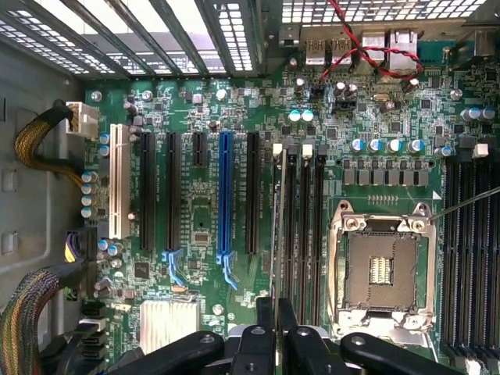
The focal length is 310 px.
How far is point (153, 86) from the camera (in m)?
0.24
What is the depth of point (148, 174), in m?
0.23
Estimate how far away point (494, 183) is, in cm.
21.8
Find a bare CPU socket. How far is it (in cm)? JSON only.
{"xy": [383, 266], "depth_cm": 22.6}
